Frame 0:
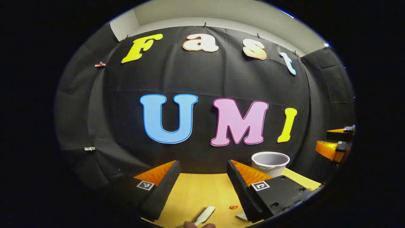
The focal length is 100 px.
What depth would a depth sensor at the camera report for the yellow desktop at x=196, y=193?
40.2 cm
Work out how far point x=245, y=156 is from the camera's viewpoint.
57.5 cm
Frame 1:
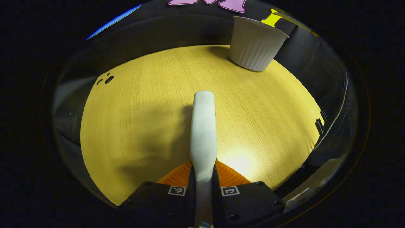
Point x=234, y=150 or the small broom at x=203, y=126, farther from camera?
Point x=234, y=150
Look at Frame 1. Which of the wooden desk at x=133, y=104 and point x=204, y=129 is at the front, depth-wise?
Point x=204, y=129
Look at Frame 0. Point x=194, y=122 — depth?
52.4 cm
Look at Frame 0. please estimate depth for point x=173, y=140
51.7 cm
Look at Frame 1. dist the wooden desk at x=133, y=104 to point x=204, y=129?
20.2 cm
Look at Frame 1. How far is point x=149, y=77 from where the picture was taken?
25.2 cm
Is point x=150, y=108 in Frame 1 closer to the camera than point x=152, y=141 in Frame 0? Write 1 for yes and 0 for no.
1
